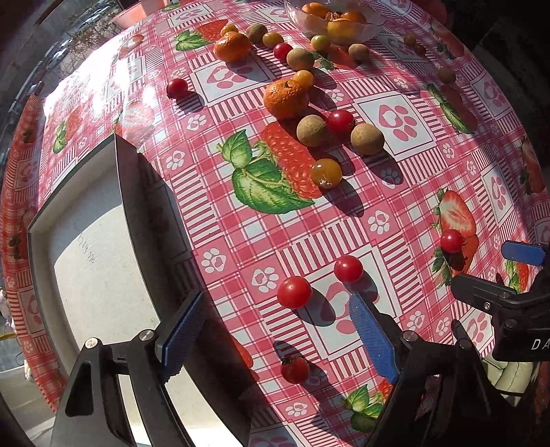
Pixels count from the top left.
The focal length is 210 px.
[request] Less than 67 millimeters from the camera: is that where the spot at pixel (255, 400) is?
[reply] No.
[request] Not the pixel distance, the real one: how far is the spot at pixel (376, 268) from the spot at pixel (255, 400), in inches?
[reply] I get 6.0 inches.
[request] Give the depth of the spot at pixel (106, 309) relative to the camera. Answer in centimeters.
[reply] The depth is 14.5 centimeters.
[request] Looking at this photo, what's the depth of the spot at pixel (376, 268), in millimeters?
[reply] Somewhere near 150 millimeters.
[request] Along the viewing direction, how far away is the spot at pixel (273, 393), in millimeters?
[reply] I'd estimate 142 millimeters.
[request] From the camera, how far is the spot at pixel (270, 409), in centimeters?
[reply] It's 14.0 centimeters away.
